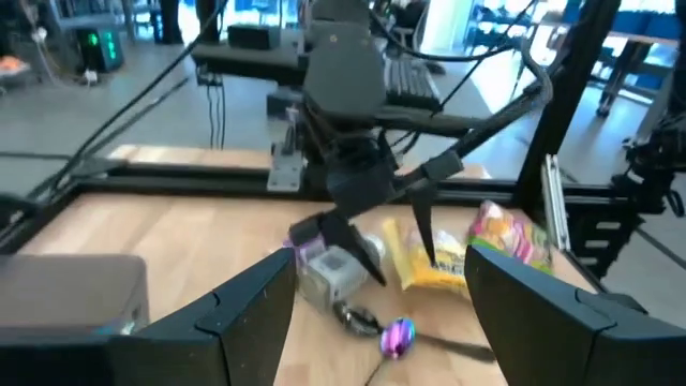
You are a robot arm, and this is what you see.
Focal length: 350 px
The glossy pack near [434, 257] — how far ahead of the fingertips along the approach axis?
215 millimeters.
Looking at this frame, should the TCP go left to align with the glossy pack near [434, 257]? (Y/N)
N.
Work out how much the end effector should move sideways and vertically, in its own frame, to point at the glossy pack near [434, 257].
Right: 80 millimeters, down: 124 millimeters.
